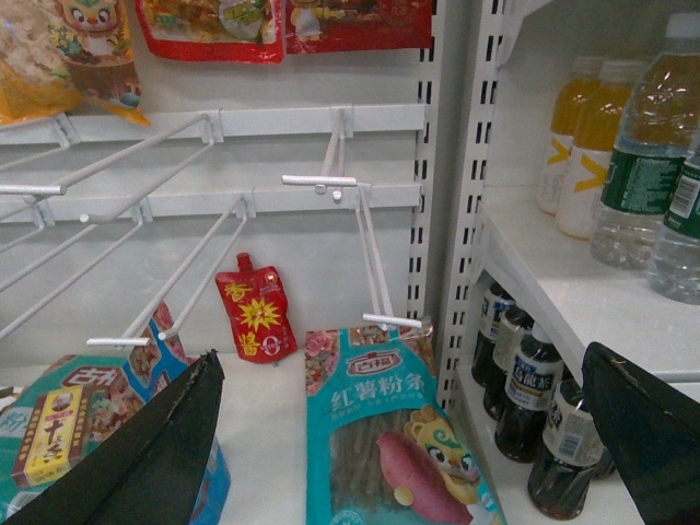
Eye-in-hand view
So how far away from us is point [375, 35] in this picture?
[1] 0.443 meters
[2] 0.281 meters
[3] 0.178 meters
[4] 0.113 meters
[1] 0.443 meters
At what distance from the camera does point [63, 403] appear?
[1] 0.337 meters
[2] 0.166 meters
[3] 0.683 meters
[1] 0.337 meters
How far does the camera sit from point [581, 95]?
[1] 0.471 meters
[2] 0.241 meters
[1] 0.471 meters
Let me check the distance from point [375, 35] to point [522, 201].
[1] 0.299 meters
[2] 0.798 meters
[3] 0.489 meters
[1] 0.299 meters
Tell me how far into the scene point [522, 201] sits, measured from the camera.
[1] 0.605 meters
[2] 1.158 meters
[1] 0.605 meters
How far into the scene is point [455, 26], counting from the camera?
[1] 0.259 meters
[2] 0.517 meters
[2] 0.517 meters
